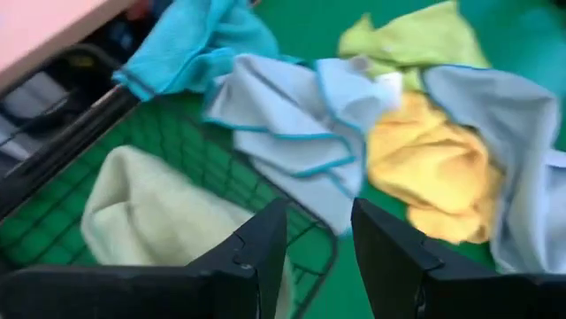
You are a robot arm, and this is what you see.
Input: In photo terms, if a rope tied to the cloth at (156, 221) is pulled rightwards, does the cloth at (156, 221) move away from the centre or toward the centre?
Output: Toward the centre.
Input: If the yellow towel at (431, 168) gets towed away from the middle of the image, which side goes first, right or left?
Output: Right.
